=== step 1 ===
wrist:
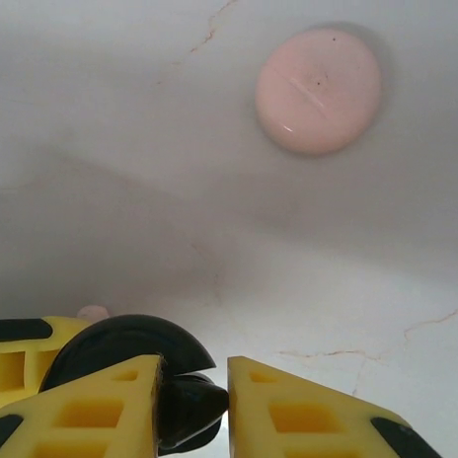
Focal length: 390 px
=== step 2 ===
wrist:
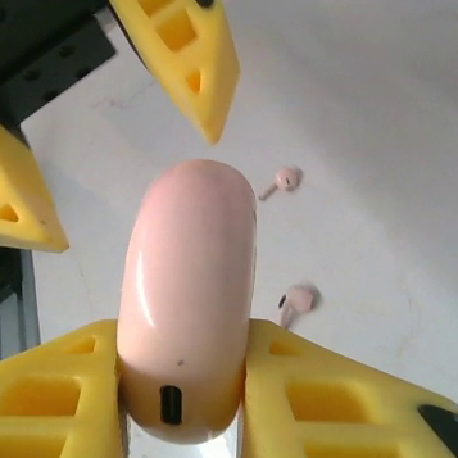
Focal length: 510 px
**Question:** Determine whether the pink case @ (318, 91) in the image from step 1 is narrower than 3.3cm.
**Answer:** No.

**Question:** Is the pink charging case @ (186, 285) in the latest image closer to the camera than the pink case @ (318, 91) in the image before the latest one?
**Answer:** Yes.

